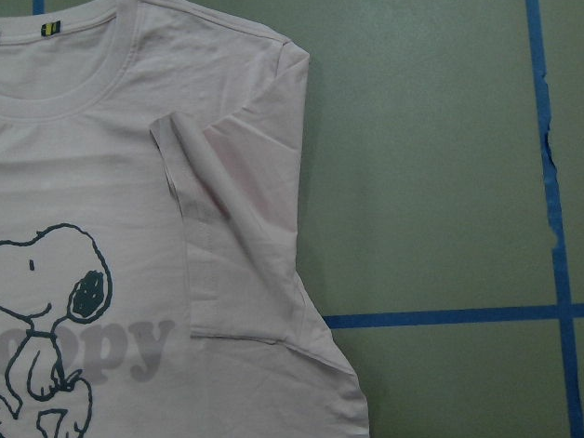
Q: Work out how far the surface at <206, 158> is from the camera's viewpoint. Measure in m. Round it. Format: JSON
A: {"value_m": 0.34}
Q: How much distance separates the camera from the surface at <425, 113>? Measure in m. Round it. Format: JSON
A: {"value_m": 0.33}
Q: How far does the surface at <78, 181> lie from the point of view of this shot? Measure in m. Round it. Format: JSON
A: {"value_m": 0.34}
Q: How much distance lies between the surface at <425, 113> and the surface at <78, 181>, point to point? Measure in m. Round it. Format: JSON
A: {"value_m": 0.28}
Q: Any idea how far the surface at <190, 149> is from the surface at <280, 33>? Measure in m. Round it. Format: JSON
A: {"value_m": 0.12}
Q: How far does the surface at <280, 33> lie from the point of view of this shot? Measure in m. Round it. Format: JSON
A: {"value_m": 0.34}
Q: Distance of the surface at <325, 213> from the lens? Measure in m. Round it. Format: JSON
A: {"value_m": 0.33}
